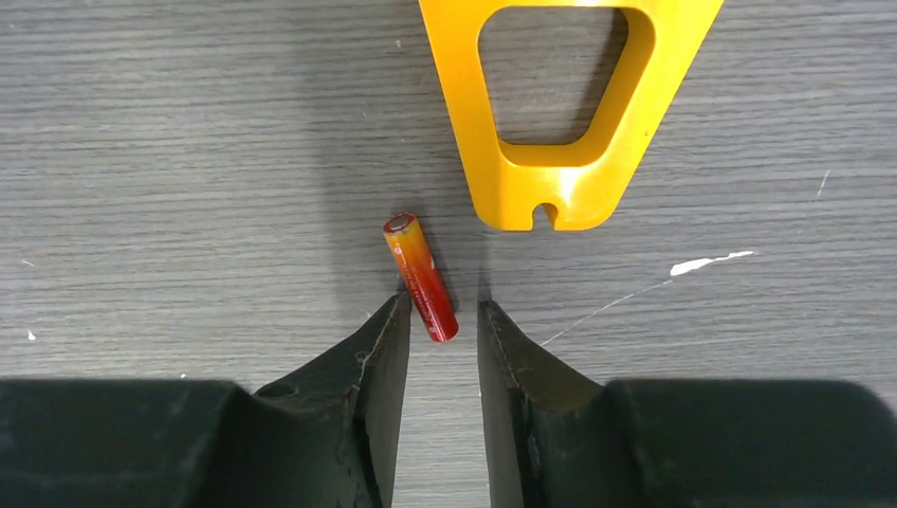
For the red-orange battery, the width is 1.0 centimetres.
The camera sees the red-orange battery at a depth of 12.9 centimetres.
